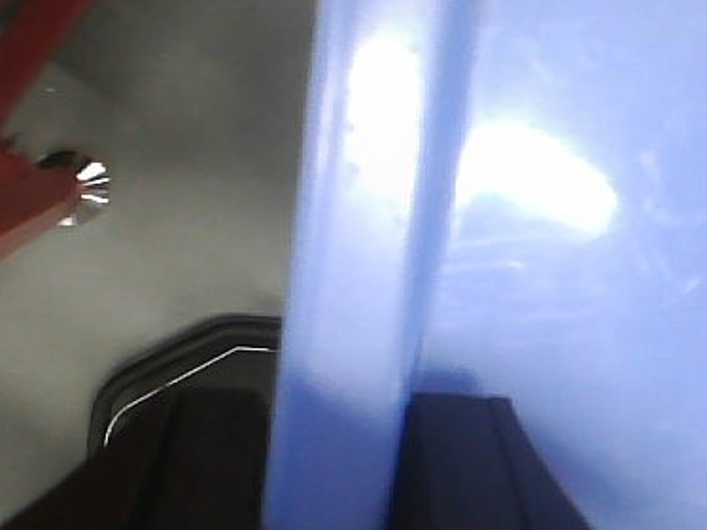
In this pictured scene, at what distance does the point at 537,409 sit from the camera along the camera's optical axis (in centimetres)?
13.9

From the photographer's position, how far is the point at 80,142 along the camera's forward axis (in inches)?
37.49

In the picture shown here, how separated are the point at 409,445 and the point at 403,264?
0.02m

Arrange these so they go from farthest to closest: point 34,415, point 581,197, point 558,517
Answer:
point 34,415 → point 581,197 → point 558,517

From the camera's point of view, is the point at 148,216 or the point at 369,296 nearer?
the point at 369,296

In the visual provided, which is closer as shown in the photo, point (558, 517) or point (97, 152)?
point (558, 517)

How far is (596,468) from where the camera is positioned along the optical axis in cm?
14.2

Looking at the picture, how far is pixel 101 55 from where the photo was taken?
0.95 meters

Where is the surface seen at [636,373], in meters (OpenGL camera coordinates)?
(0.041, -0.016, -0.138)

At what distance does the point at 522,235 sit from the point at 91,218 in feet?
2.77

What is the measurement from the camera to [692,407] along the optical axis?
140 millimetres

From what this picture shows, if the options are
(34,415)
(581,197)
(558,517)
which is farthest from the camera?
(34,415)

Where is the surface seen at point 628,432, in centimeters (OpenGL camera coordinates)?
(4.1, -2.5, -14.1)

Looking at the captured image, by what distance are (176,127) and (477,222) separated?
2.815 ft

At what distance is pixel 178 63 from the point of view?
0.97 meters

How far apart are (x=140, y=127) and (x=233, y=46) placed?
0.13 metres

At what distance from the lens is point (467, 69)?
0.446 ft

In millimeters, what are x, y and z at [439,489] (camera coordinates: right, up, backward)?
(9, -23, -95)

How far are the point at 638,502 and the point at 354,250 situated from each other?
69 millimetres

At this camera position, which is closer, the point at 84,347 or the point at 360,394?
the point at 360,394

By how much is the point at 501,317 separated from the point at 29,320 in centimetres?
82.7

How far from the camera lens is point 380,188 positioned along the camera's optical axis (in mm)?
105

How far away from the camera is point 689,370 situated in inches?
5.47
